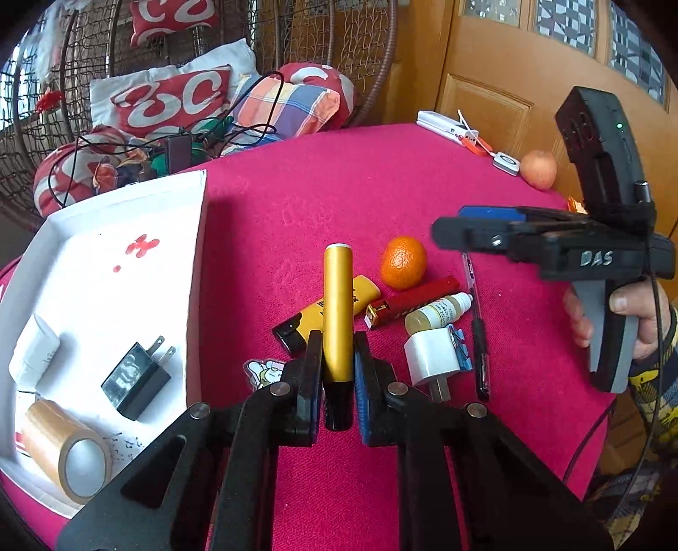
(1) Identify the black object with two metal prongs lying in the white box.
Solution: a plug-in power adapter
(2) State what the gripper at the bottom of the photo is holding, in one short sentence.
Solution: The gripper is holding a yellow and black cylindrical tube upright.
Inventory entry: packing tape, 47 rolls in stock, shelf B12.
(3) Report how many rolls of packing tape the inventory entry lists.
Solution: 47 rolls
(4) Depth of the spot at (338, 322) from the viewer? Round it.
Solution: 10 cm.
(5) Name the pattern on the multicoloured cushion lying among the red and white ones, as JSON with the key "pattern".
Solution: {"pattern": "plaid"}
